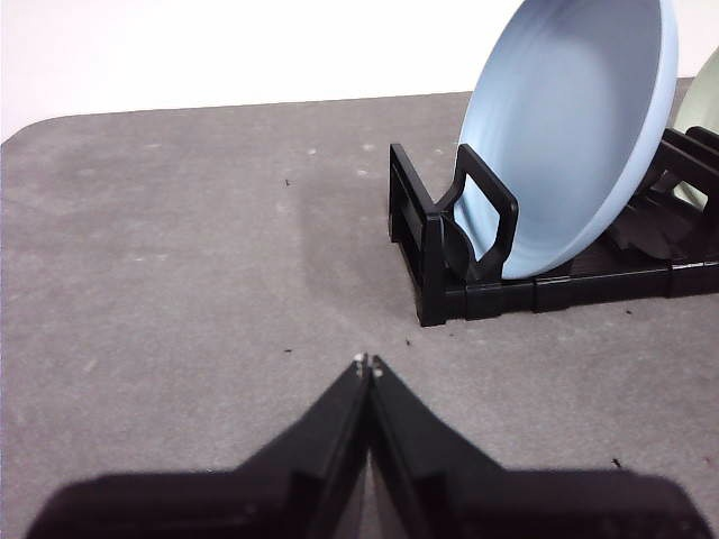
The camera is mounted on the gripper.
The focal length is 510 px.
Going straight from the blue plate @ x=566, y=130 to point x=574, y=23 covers 3 in.
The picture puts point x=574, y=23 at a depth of 13 in.
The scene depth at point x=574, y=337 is 12 in.
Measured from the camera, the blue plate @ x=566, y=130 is 13 in away.
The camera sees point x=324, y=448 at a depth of 3 in.
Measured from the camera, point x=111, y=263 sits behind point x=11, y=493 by 6 in.
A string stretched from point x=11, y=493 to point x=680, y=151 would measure 17 in.
